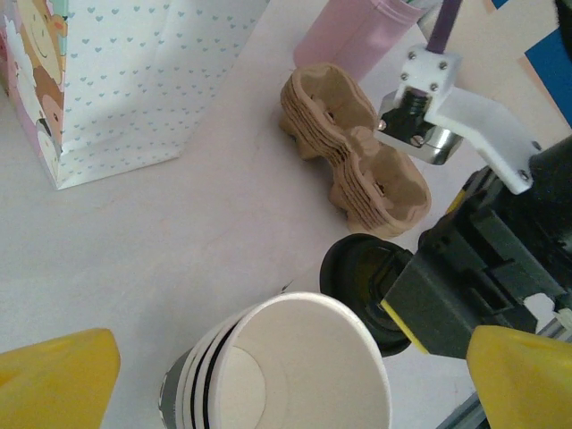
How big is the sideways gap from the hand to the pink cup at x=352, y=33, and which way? 77 millimeters to the right.
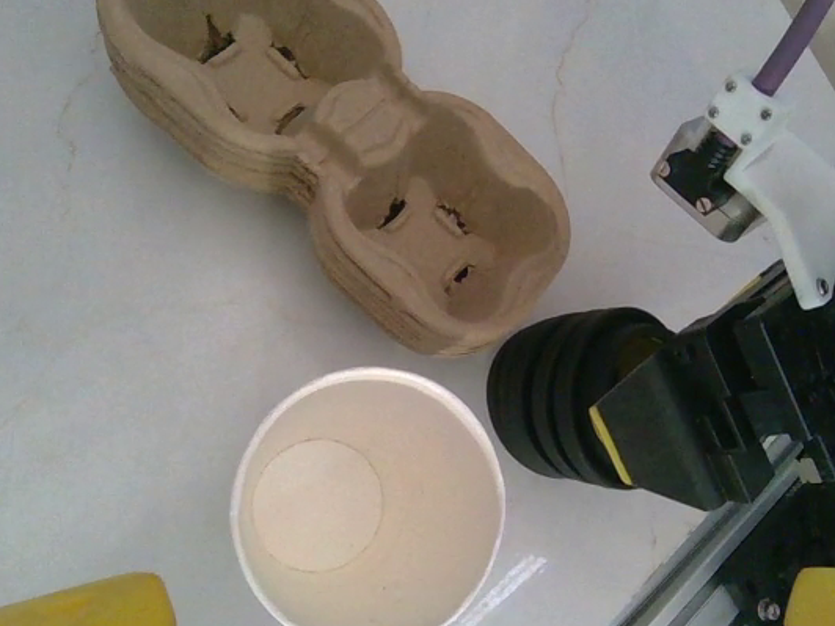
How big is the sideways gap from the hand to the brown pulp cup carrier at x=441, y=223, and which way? 17 millimeters to the left.
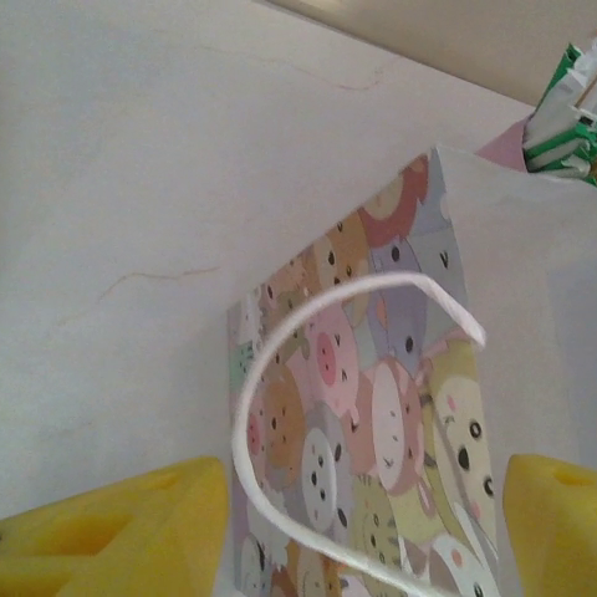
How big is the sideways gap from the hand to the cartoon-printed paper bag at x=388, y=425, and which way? 10 millimeters to the right.
